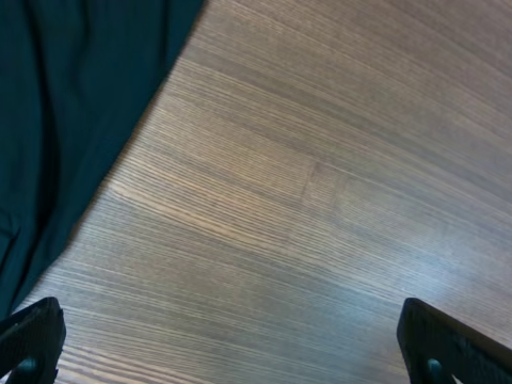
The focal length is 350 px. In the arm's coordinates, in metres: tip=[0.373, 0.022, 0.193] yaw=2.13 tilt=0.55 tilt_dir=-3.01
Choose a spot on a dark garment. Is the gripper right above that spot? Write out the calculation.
Dark garment: pixel (28, 76)
Going straight down, the gripper lands at: (173, 241)
Gap right in the image ≈ -0.112 m
Gap up in the image ≈ 0.127 m
Image right, in the arm's axes = (cos(yaw), sin(yaw)) = (cos(2.13), sin(2.13)) = (-0.531, 0.848)
Image up, in the arm's axes = (-sin(yaw), cos(yaw)) = (-0.848, -0.531)
Move = gap right * image right + gap up * image up = -0.112 * (-0.531, 0.848) + 0.127 * (-0.848, -0.531) = (-0.048, -0.162) m
Goal = tip + move = (0.373, 0.022) + (-0.048, -0.162) = (0.325, -0.140) m
Distance to move = sqrt((-0.048)^2 + (-0.162)^2) = 0.169 m
Lined up (within 0.02 m)? 0.169 >= 0.02, so no
